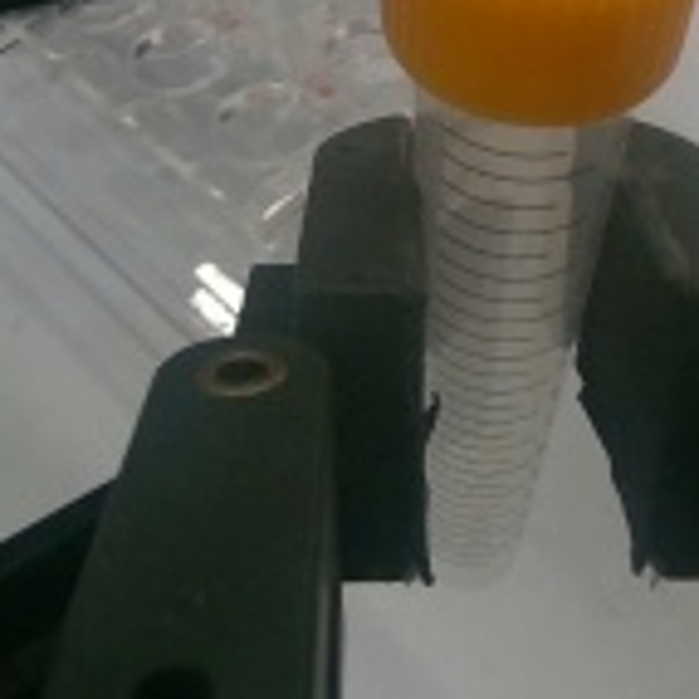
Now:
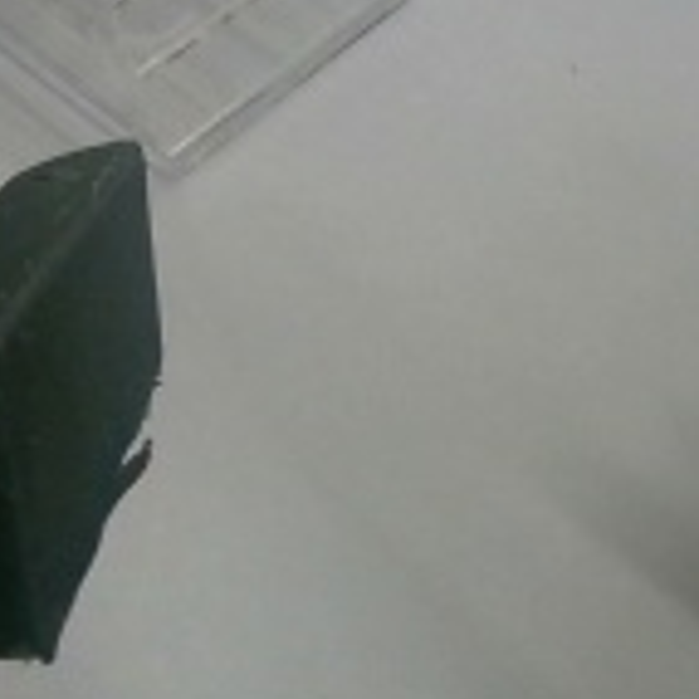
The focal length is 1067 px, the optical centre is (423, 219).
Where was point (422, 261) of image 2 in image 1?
[593, 566]
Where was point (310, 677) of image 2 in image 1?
out of view
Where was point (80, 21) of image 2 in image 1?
[197, 235]
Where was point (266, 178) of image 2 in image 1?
hidden
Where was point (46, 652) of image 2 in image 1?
on the gripper
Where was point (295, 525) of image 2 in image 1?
out of view
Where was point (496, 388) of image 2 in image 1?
out of view
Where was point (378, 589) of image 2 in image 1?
out of view
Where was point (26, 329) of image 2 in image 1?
on the gripper
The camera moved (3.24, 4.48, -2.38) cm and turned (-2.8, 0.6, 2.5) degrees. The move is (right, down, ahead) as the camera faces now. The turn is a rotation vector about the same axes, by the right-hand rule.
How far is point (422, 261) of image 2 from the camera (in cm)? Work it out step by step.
Match in image 1: (593, 566)
Lens distortion: small
With the camera's turn undone = (593, 566) rotated by (2.8, -0.6, -2.5) degrees = (593, 501)
Disparity in y = 501 - 261 = 240 px
Pixels from centre = 501 - 219 = 282 px
Depth = (focal length * move down - pixels from centre * move ahead) / disparity = (1067 * 4.48 - 282 * (-2.38)) / 240 = (4780.16 - (-671.16)) / 240 = 5451.32 / 240 = 22.7 cm
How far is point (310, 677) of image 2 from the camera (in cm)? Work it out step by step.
Match in image 1: out of view, so can't triangulate
Depth: about 17.8 cm
